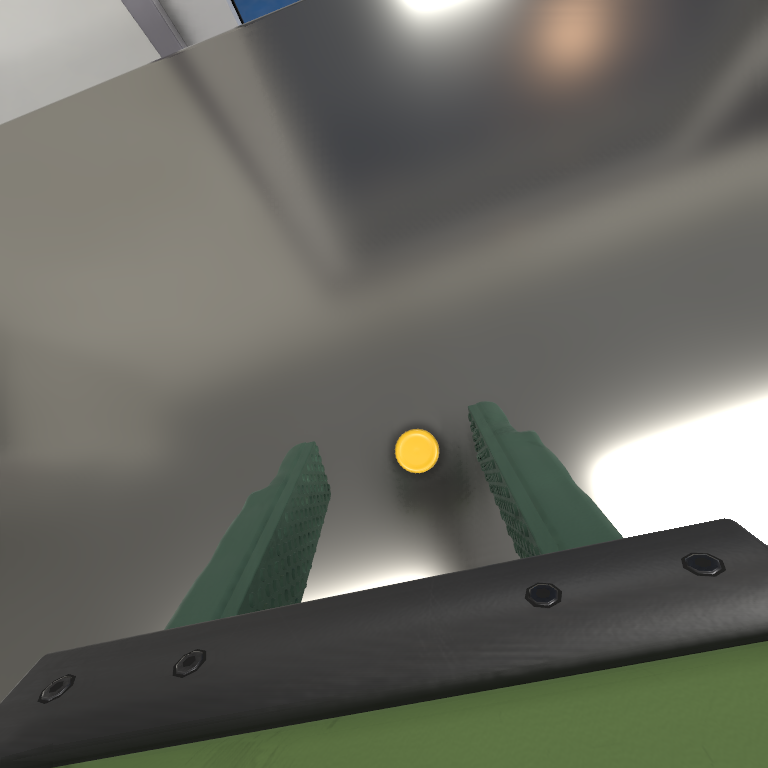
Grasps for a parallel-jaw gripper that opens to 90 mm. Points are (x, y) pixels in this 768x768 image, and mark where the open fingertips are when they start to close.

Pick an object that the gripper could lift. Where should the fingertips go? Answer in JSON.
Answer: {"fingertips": [[414, 414], [419, 488]]}

